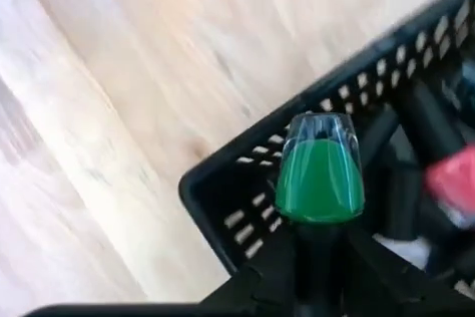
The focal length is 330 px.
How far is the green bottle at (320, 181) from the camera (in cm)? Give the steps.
Actual span ≈ 3.1 cm
Endpoints: (320, 113), (320, 223)
Span in the image = 223 − 113 = 110 px
Depth = focal length × actual span ÷ span in the image = 330 × 3.1 ÷ 110 = 9.3 cm
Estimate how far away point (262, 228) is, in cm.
12.6
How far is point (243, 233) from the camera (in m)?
0.118
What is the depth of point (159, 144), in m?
0.164
